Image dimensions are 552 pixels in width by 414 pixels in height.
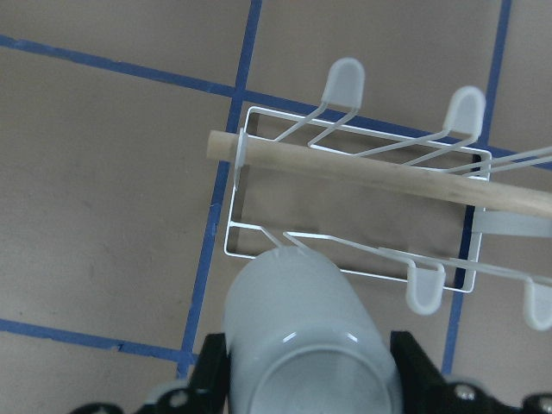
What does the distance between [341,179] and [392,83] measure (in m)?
0.22

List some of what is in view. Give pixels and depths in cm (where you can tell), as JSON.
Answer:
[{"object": "grey cup", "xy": [303, 320], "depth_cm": 14.2}, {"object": "white wire rack", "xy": [345, 81]}]

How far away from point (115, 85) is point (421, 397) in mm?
340

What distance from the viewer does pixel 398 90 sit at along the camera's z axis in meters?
0.38

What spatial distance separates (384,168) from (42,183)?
295mm

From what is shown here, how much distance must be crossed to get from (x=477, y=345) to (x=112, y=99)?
0.40 metres

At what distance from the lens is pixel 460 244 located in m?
0.38

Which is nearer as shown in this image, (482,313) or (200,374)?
(200,374)

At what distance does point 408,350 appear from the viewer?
13.5 cm

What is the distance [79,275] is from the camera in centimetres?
34.5

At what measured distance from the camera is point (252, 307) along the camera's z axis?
0.16m

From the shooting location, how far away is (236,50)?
0.36m

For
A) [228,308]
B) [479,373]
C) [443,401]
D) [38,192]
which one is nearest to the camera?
[443,401]

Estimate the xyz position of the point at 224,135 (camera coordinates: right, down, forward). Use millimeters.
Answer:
(-25, -33, 188)

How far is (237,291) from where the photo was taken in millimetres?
188

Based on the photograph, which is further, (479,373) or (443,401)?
(479,373)

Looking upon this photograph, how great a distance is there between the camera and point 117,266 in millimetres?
348

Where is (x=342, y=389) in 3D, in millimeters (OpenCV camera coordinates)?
(23, 63, 140)
